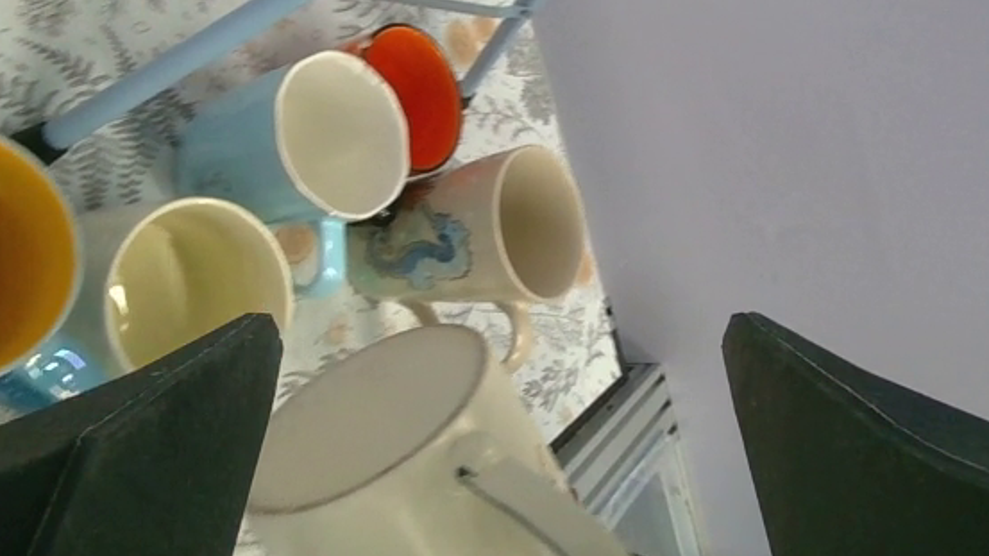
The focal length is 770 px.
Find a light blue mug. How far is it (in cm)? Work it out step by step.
Pixel: (269, 138)
Opposite edges: (233, 93), (373, 216)
Apparent size = sqrt((373 - 233)^2 + (216 - 93)^2) = 186 px
True size: about 8.9 cm
Distance from the camera = focal length * true size / apparent size = 770 * 8.9 / 186 = 36.8 cm
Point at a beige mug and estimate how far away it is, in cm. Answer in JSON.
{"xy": [483, 233], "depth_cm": 42.2}
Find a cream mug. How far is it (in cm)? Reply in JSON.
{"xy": [431, 537], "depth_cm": 22.8}
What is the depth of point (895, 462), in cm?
8.4
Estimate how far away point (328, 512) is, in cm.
22.4
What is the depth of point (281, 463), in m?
0.25
